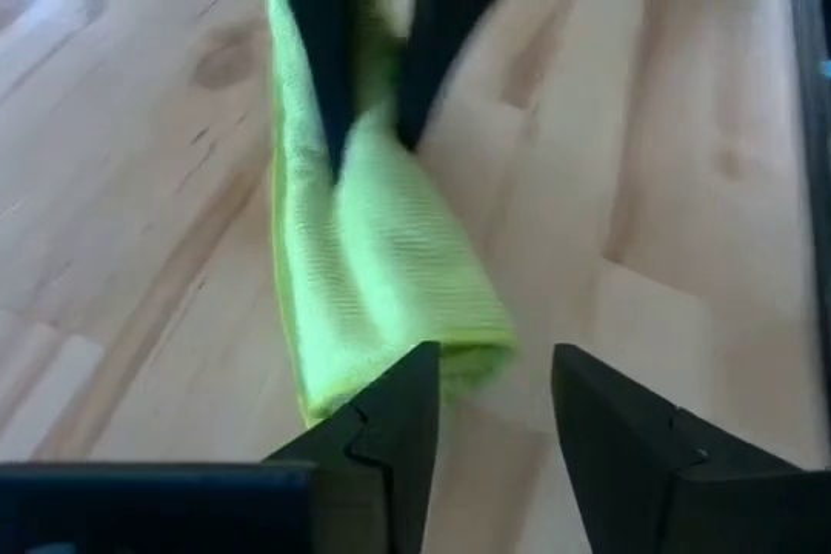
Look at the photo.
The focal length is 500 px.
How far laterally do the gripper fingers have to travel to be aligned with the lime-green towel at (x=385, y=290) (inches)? left by 1.2
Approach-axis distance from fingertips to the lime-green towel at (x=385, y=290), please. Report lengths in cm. 2.7
